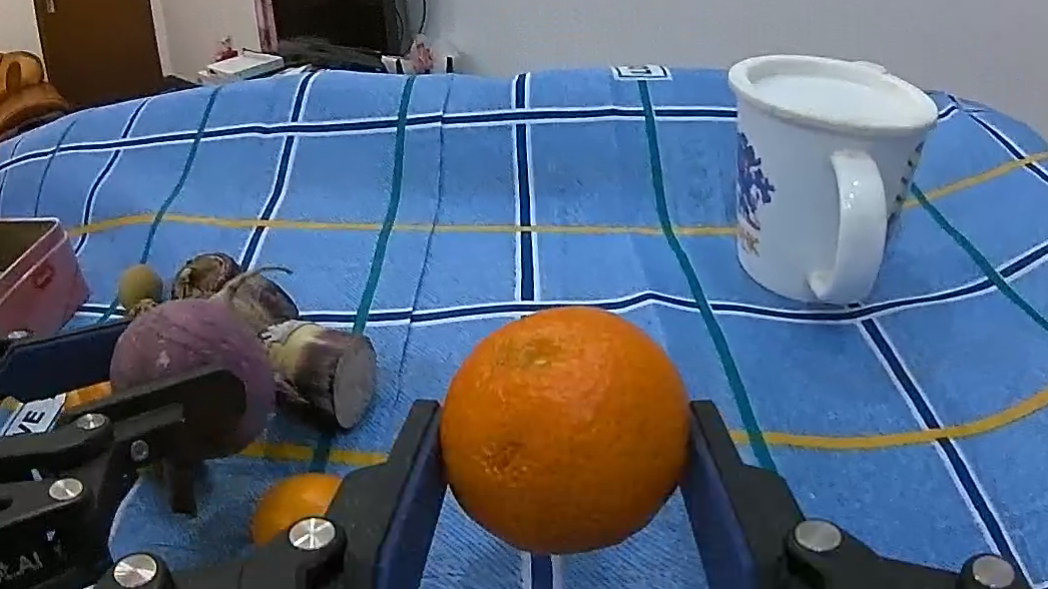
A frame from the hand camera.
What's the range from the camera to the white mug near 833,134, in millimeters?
223 mm
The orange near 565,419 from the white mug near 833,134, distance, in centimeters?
18.3 cm
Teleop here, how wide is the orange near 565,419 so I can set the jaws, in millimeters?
42 mm
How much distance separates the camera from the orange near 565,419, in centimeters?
9.4 cm
